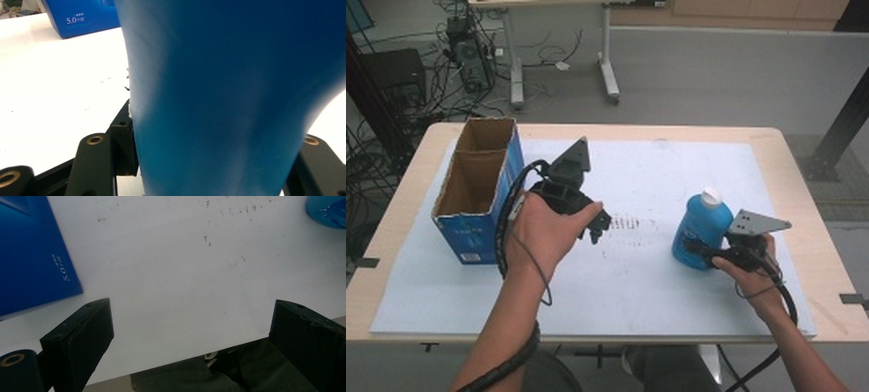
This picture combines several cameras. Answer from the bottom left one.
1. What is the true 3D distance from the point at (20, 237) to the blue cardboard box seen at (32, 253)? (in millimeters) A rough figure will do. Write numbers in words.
seventeen millimetres
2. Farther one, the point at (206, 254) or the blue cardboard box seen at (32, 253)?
the point at (206, 254)
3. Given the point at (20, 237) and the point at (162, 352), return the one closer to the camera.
the point at (20, 237)
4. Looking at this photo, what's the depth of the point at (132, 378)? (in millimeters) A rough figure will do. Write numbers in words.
three hundred thirty millimetres
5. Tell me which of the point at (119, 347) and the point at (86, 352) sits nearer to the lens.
the point at (86, 352)
